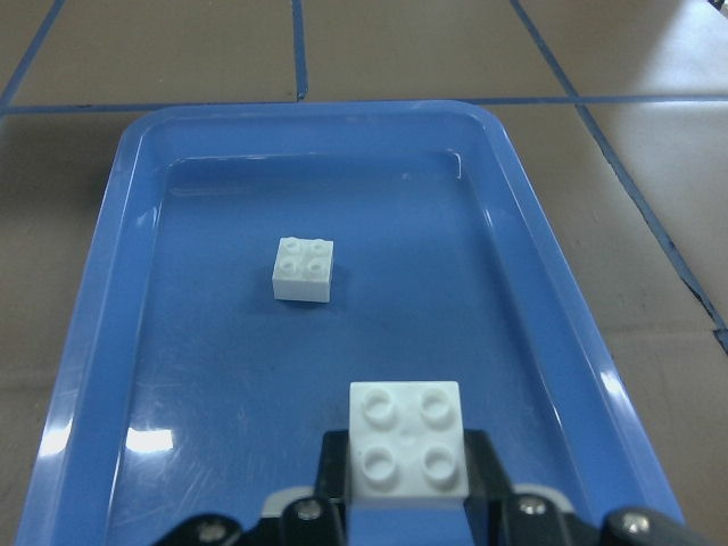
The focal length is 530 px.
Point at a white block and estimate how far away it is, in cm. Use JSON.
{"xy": [302, 270], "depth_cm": 29.9}
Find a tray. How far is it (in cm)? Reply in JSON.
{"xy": [200, 387], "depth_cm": 27.2}
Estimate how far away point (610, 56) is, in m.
0.519
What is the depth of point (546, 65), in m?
0.503
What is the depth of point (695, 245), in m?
0.356
